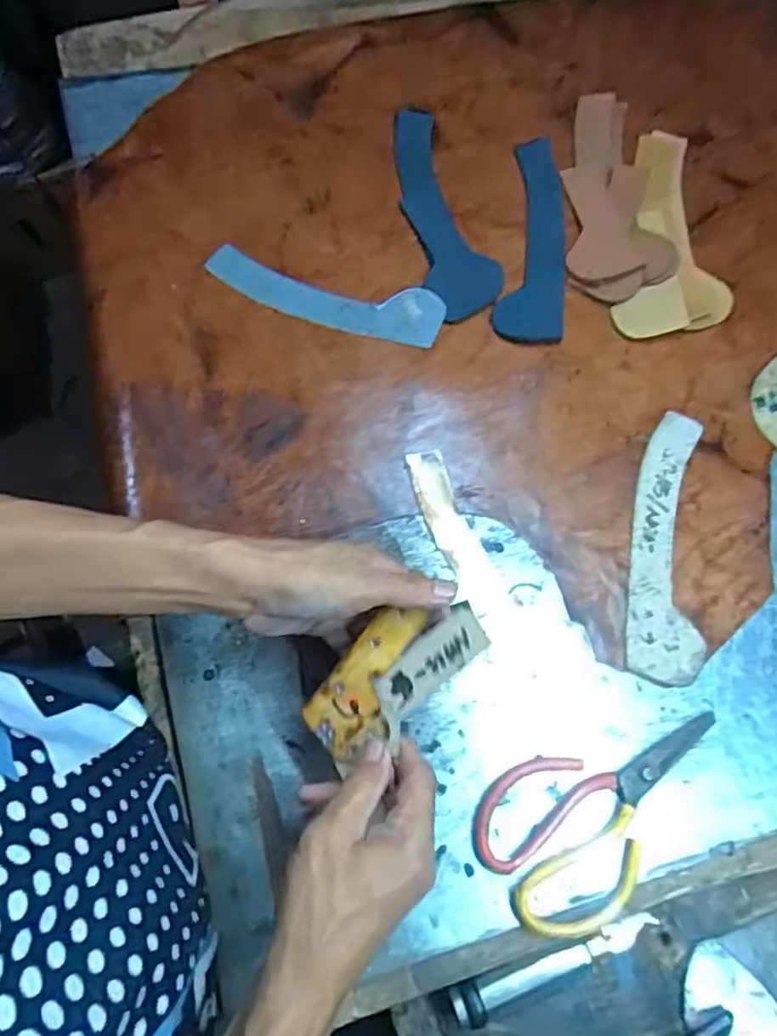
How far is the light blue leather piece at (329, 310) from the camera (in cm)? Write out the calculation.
Edges: (207, 271), (443, 323)
True size parallel to the image plane ≈ 20.2 cm
Size in pixels = √((443 - 207)² + (323 - 271)²) = 242 px
Focal length ≈ 670 px
Distance = focal length · true size / size in pixels = 670 · 20.2 / 242 = 55.9 cm
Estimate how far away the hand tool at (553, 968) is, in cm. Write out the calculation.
Edges: (453, 1007), (657, 923)
True size parallel to the image plane ≈ 13.9 cm
Size in pixels = √((657 - 453)² + (1007 - 923)²) = 221 px
Distance = focal length · true size / size in pixels = 670 · 13.9 / 221 = 42.1 cm
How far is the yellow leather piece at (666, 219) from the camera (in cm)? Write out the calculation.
Edges: (641, 135), (699, 330)
True size parallel to the image plane ≈ 17.8 cm
Size in pixels = √((699 - 641)² + (330 - 135)²) = 203 px
Distance = focal length · true size / size in pixels = 670 · 17.8 / 203 = 58.7 cm
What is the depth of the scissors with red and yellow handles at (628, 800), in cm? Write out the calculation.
Edges: (704, 711), (595, 933)
True size parallel to the image plane ≈ 16.4 cm
Size in pixels = √((704 - 595)² + (933 - 711)²) = 247 px
Distance = focal length · true size / size in pixels = 670 · 16.4 / 247 = 44.5 cm
